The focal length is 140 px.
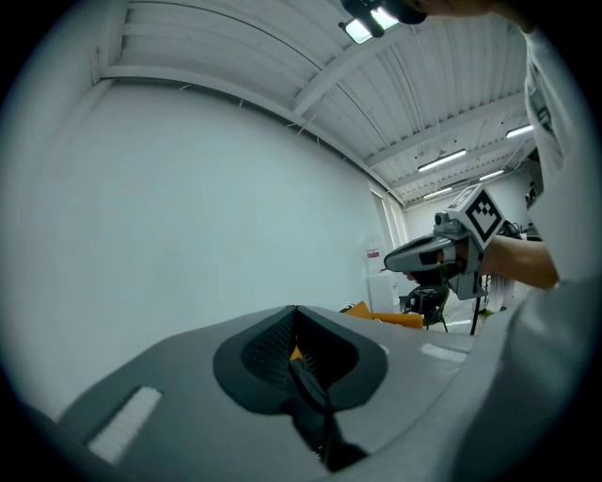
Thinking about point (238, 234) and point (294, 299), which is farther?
point (294, 299)

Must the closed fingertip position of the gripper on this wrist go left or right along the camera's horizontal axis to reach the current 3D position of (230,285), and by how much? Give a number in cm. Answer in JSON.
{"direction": "left", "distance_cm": 40.2}

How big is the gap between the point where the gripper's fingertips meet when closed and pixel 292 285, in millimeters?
942

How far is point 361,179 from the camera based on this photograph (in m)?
2.676

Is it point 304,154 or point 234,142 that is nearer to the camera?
point 234,142

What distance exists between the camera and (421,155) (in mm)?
2459

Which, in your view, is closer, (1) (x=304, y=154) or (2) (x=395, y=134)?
(1) (x=304, y=154)

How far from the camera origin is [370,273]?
177.0 cm

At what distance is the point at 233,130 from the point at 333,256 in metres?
1.501

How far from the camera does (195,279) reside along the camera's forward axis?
0.630 meters

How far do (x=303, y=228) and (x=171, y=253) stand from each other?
962 millimetres

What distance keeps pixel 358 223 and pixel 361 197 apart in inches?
26.48

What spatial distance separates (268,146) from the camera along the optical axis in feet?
3.948

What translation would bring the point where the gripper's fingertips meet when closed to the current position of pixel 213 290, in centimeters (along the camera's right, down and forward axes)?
(-47.2, 22.5, 56.9)

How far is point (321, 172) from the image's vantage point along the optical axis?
1.679 metres

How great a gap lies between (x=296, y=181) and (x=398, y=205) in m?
5.569

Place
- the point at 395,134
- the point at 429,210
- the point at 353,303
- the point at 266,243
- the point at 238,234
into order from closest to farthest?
the point at 238,234 → the point at 266,243 → the point at 353,303 → the point at 395,134 → the point at 429,210

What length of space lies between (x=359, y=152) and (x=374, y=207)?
1.157 metres

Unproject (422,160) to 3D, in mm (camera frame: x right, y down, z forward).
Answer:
(3103, -1989, 2638)

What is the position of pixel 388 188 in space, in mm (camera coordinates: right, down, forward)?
(2648, -1518, 3733)

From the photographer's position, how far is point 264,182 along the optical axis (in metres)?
1.079

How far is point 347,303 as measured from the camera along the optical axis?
1376 mm

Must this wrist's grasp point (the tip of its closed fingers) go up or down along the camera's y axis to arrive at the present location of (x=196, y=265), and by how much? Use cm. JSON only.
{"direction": "down", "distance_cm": 8.3}

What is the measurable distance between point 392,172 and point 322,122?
271.5cm

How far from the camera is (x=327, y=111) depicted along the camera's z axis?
58.26 inches

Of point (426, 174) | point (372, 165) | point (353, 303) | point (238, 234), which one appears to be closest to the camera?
point (238, 234)

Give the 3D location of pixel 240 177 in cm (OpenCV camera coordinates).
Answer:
(-43.3, -45.2, 94.5)
